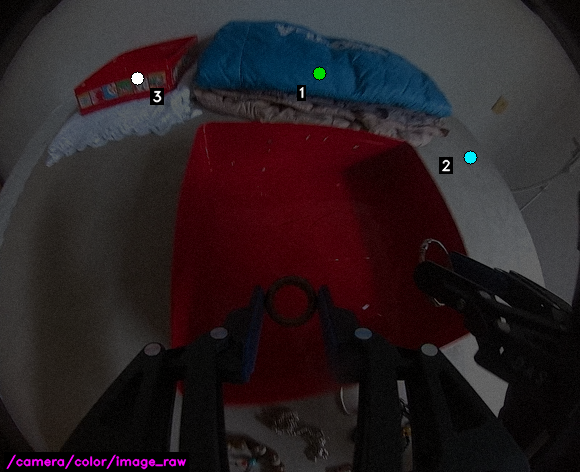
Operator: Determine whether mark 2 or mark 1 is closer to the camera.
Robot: The nearer one is mark 1.
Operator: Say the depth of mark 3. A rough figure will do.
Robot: I'd estimate 24 centimeters.
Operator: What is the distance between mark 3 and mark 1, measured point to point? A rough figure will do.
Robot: Best guess: 31 centimeters.
